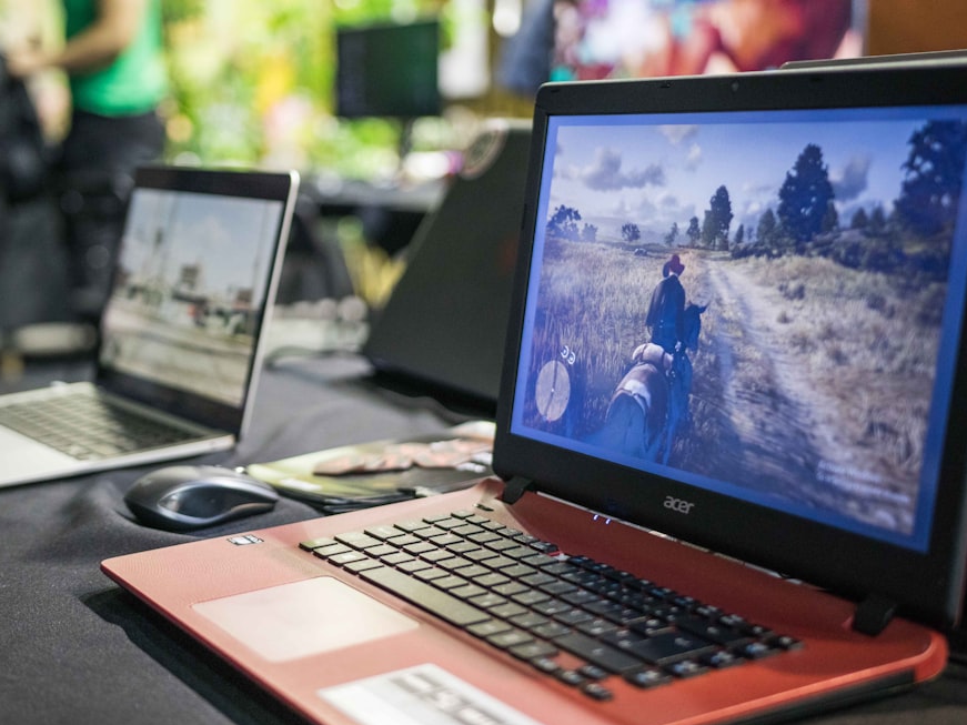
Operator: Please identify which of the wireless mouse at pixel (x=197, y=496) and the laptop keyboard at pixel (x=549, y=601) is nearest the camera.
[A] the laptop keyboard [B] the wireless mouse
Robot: A
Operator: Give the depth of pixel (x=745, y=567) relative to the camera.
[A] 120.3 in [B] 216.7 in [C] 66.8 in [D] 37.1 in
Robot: D
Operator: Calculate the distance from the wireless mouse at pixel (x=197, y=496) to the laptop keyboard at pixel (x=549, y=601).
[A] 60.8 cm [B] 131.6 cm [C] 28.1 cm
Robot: C
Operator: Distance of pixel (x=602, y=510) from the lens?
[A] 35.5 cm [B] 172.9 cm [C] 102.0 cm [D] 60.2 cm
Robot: C
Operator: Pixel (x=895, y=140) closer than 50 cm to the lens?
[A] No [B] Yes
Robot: A
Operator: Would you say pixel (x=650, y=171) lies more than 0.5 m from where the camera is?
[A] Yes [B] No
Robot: A
